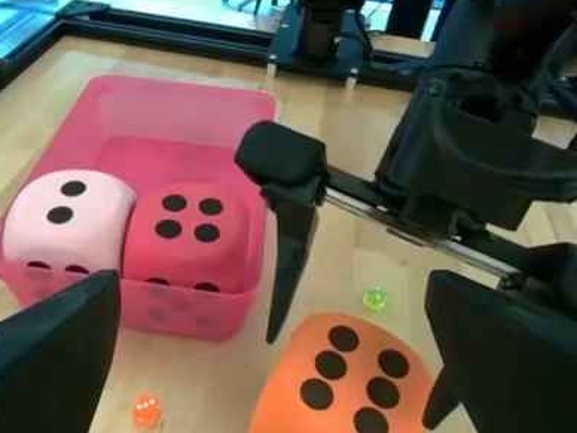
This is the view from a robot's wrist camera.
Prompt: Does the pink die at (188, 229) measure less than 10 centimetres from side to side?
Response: yes

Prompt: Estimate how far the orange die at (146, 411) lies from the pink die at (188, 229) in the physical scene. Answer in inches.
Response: 4.6 inches

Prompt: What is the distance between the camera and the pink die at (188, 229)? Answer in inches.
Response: 12.4 inches

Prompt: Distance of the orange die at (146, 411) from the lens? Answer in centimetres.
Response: 30.2 centimetres

